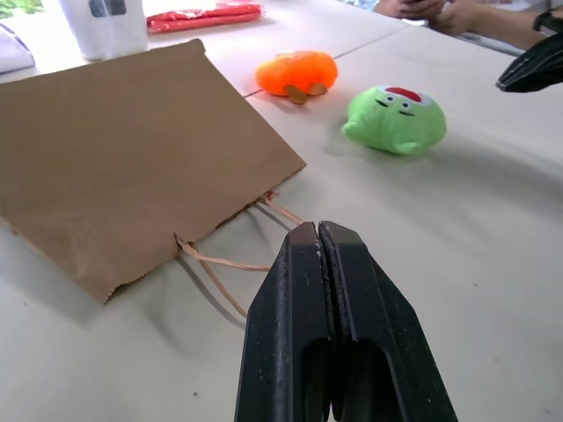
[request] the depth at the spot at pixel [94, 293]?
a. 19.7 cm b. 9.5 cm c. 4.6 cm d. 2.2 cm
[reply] a
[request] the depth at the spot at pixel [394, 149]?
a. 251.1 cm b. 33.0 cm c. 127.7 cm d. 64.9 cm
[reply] b
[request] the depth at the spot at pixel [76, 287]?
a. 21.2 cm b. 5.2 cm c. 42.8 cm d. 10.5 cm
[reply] a
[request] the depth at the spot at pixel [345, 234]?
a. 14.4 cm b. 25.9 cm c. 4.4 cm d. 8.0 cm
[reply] d
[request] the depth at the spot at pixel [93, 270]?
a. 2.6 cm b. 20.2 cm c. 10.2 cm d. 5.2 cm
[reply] b
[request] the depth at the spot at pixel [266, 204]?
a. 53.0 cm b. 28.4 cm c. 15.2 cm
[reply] b
